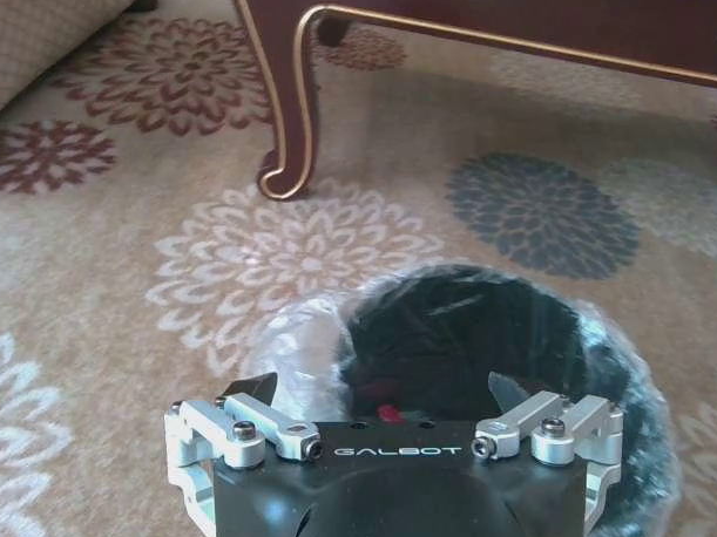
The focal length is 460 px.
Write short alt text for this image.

Gripper above a lined waste bin on a flower-patterned carpet.

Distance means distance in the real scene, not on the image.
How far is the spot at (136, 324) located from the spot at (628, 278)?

Around 76.3 cm.

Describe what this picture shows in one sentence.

A robot gripper is held over a bin lined with a clear bag, on a beige floral carpet near a dark red piece of furniture with gold trim.

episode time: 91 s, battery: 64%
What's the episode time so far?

91 s

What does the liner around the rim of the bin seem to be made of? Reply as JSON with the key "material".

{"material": "plastic"}

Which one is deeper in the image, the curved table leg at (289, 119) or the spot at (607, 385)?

The curved table leg at (289, 119), by depth.

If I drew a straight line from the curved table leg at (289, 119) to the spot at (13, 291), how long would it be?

Around 43.0 cm, point to point.

